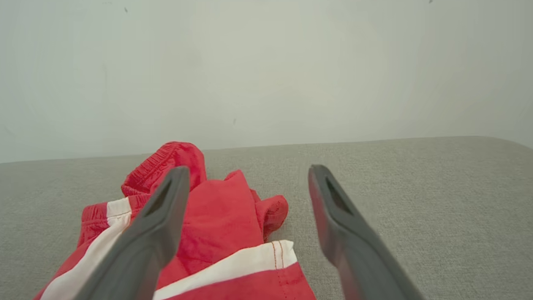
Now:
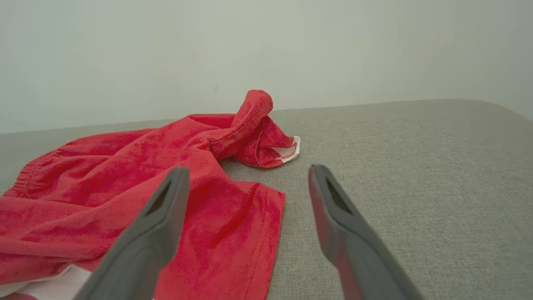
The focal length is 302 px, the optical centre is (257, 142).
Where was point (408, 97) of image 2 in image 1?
[425, 132]
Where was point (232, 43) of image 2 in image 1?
[252, 78]
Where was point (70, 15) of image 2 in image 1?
[99, 49]
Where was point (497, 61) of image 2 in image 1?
[514, 98]
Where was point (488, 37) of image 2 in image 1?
[504, 75]
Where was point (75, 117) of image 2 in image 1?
[97, 145]
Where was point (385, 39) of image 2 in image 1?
[402, 76]
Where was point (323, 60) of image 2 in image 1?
[341, 95]
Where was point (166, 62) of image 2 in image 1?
[188, 95]
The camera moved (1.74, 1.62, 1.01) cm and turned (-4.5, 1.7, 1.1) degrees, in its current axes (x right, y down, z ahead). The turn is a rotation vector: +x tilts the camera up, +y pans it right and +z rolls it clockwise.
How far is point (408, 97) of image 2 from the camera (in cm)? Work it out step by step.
Same point in image 1: (425, 132)
Lens distortion: small
Without the rotation = (425, 132) rotated by (4.5, -1.7, -1.1) degrees = (414, 105)
Parallax in y = 105 - 97 = 8 px, too small to triangulate
Estimated depth: about 60.9 cm
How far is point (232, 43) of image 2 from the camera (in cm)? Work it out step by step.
Same point in image 1: (252, 78)
Lens distortion: small
Without the rotation = (252, 78) rotated by (4.5, -1.7, -1.1) degrees = (241, 53)
Parallax in y = 53 - 43 = 10 px
Pixels from centre = 53 - 142 = -89 px
Depth = (focal length * move down - pixels from centre * move ahead) / parallax = (302 * 1.62 - (-89) * 1.01) / 10 = (489.24 - (-89.89)) / 10 = 579.13 / 10 = 57.9 cm
